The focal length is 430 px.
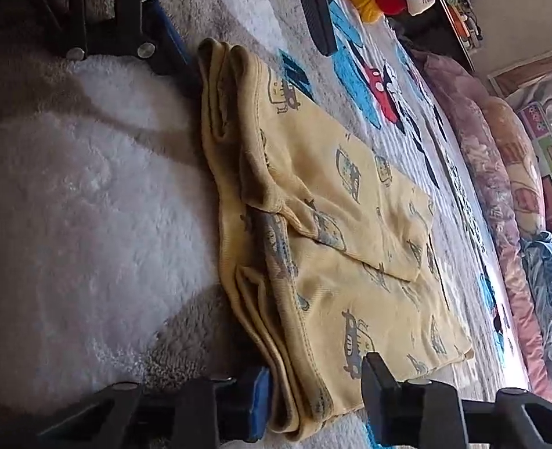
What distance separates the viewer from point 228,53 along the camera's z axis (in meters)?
0.181

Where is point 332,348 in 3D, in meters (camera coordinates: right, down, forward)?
(0.024, 0.052, 0.176)

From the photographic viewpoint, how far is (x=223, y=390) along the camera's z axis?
0.097 meters

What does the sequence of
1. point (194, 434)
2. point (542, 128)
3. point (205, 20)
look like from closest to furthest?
1. point (194, 434)
2. point (205, 20)
3. point (542, 128)

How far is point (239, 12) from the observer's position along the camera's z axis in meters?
0.234

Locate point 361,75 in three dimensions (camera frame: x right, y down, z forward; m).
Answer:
(0.087, -0.156, 0.427)

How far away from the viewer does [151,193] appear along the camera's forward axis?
0.138m

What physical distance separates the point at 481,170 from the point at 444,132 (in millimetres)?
322

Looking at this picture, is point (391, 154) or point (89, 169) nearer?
point (89, 169)

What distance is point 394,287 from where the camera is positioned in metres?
0.255

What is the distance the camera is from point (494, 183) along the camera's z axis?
1.316m

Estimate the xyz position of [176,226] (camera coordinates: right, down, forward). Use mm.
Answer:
(-33, 0, 142)

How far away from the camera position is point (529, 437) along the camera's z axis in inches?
2.26

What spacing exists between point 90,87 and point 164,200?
47 millimetres

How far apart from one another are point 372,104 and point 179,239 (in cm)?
32.0

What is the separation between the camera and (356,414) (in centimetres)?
18.0

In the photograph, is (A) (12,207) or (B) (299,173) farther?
(B) (299,173)

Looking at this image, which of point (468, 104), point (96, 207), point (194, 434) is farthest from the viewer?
point (468, 104)

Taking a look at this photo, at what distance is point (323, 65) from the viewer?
12.91 inches

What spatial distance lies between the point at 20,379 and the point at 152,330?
0.043 meters

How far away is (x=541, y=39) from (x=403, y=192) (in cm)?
206.4

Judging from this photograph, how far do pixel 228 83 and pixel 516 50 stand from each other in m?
2.200

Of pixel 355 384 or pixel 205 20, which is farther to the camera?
pixel 205 20
